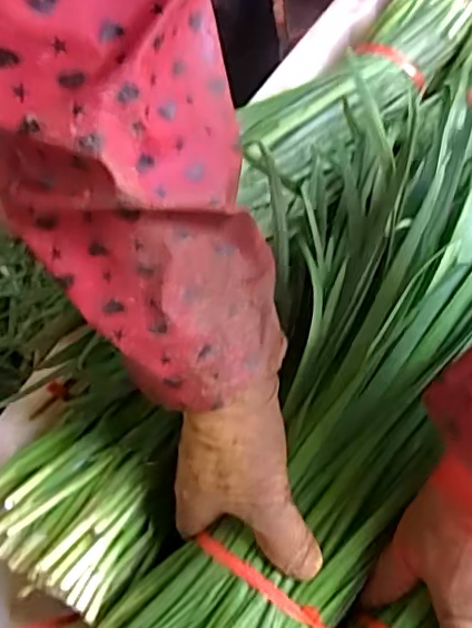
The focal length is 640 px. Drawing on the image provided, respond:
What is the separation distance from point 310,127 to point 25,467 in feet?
0.979

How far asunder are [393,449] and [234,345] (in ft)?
0.383

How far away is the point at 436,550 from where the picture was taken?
11.86 inches

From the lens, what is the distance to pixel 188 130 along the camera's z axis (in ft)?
0.930

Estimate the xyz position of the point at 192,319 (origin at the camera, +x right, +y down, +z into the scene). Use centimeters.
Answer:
(-2.0, 0.3, 30.3)

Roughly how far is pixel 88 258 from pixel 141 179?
0.055m

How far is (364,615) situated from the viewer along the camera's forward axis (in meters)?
0.345

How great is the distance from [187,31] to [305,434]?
8.31 inches

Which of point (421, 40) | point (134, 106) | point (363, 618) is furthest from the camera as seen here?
point (421, 40)

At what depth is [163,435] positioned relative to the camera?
40.9 centimetres

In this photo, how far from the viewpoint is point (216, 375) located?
0.310m

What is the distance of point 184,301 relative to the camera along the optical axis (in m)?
0.302

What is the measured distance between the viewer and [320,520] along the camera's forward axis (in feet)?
1.147

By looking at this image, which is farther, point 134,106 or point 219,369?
point 219,369

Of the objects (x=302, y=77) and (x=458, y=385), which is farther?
(x=302, y=77)

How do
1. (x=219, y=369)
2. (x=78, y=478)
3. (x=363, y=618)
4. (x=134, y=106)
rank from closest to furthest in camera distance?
(x=134, y=106) < (x=219, y=369) < (x=363, y=618) < (x=78, y=478)

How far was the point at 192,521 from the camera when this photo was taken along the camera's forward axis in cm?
36.5

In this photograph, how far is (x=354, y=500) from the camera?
1.152ft

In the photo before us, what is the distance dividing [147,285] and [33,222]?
57mm

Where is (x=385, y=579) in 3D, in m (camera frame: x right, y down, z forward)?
(0.082, 0.145, 0.339)

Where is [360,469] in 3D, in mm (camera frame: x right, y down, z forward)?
(71, 88, 355)

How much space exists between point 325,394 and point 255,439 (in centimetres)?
5.3

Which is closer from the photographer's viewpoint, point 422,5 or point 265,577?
point 265,577
